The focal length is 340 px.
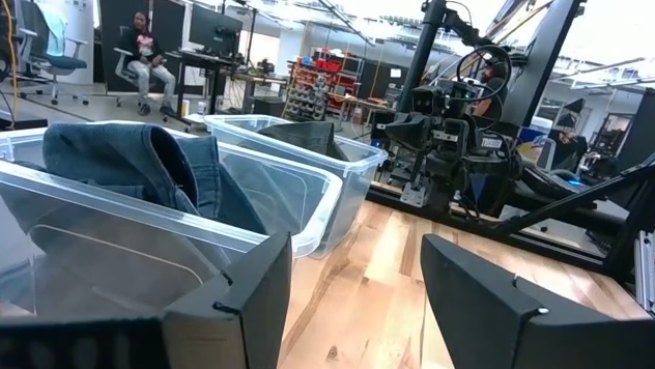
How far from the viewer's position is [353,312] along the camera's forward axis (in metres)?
0.312

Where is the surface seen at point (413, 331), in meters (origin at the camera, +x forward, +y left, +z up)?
(0.305, -0.079, -0.135)

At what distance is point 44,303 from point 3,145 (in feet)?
0.418

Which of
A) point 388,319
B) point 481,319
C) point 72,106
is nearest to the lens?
point 481,319

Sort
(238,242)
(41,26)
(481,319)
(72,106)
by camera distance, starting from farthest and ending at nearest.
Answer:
(41,26) > (72,106) > (238,242) > (481,319)

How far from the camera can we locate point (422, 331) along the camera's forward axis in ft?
1.007

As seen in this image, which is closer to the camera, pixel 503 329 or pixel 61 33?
pixel 503 329

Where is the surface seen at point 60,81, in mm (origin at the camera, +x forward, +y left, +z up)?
(3426, 2725, 1054)

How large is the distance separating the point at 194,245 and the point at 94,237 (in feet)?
0.247

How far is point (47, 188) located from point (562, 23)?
100.6cm

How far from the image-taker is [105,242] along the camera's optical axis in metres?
0.224

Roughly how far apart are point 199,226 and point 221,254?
2.2cm

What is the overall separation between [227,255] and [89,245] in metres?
0.105

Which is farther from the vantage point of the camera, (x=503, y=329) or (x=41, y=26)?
(x=41, y=26)

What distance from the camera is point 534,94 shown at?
0.809 m

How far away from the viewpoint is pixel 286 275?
93 millimetres

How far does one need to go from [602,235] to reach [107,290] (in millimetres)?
823

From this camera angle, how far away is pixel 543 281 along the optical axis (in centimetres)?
46.0

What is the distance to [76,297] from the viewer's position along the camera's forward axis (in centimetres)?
24.8

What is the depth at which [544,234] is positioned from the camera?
0.585 m

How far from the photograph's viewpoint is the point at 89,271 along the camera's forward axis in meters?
0.236

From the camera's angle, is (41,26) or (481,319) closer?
(481,319)

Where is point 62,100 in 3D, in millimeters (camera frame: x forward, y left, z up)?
(2925, 2311, 737)
